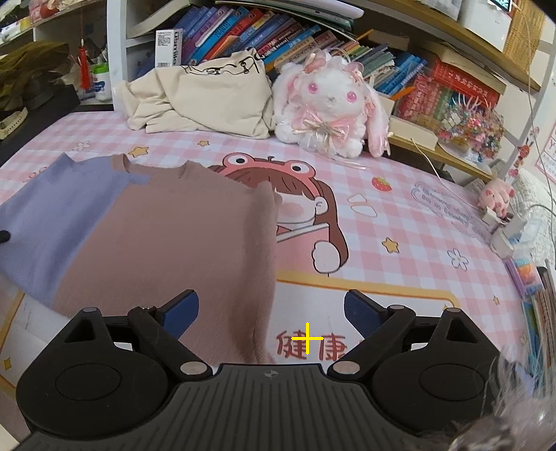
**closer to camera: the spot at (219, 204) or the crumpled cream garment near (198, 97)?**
the spot at (219, 204)

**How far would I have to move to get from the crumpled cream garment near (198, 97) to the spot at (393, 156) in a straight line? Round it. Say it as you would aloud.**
forty-one centimetres

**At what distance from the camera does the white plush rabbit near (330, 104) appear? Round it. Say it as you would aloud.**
thirty-six centimetres

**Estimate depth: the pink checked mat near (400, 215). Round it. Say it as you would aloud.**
thirty-five centimetres

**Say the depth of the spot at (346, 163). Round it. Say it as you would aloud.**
forty-two centimetres

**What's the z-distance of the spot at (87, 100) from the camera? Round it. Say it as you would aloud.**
fifty-three centimetres

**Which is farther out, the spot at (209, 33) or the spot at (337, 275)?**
the spot at (209, 33)

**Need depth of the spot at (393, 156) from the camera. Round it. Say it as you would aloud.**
forty-nine centimetres

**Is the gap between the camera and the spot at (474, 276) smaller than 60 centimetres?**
yes

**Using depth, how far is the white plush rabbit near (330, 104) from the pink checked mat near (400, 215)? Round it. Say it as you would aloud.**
twenty centimetres

